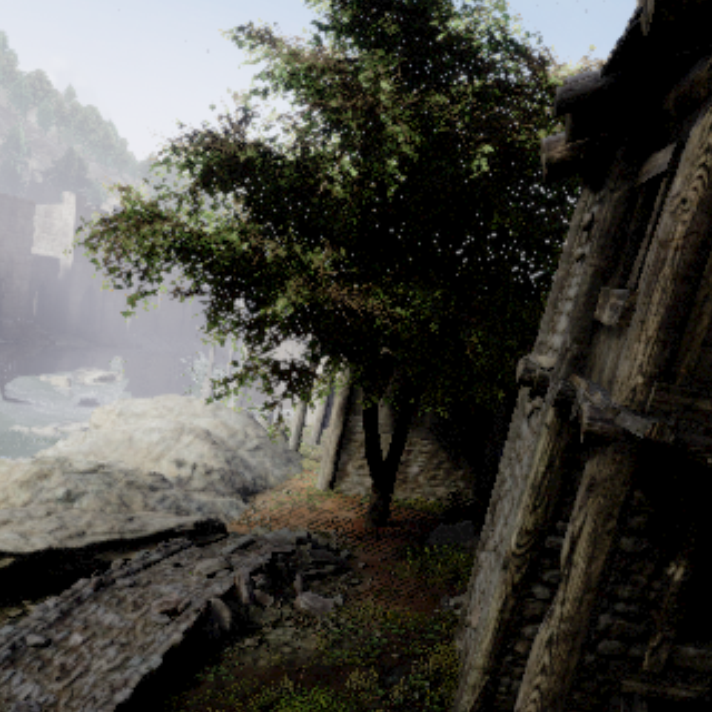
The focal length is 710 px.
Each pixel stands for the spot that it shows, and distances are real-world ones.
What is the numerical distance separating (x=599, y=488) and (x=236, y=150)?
11.4 metres

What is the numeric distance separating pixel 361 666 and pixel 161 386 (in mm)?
55946

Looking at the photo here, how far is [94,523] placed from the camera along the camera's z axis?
590 inches

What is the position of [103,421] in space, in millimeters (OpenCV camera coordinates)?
(-9101, 2696, 28373)

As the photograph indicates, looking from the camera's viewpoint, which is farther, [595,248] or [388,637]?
[388,637]

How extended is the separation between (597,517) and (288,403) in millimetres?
51762

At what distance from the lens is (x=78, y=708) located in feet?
27.7

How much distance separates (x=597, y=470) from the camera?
5404mm

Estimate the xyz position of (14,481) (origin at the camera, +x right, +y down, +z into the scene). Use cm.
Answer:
(-712, 284, 1640)

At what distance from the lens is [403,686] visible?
30.6 ft

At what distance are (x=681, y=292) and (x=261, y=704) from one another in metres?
7.15

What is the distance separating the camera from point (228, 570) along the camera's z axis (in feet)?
42.5

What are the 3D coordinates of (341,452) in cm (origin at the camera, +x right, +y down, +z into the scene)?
(-39, 338, 2439)

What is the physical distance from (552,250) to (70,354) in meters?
58.5

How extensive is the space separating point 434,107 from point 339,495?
13554mm

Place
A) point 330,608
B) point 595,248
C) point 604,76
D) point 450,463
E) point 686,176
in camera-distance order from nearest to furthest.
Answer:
1. point 686,176
2. point 604,76
3. point 595,248
4. point 330,608
5. point 450,463

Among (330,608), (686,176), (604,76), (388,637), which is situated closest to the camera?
(686,176)

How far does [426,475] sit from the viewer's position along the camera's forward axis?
78.5 ft

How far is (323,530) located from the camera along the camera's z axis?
1889cm

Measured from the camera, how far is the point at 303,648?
35.2 ft

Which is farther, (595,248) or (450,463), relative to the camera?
(450,463)

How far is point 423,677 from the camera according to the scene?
9.40 m
